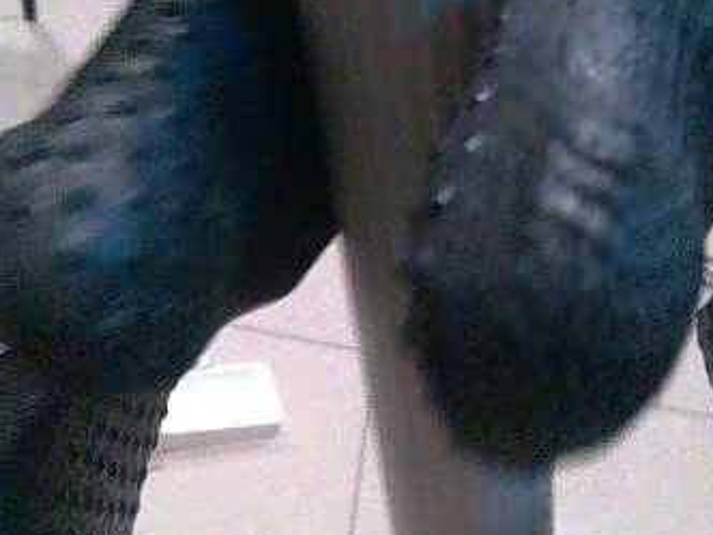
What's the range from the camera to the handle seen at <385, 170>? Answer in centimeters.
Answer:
7 cm
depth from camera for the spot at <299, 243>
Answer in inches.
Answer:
3 in
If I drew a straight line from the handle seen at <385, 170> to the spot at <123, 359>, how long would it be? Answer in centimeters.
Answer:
3 cm
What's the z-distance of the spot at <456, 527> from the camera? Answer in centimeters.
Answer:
11 cm
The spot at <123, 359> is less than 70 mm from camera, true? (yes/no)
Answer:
yes
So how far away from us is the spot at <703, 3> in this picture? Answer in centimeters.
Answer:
6 cm
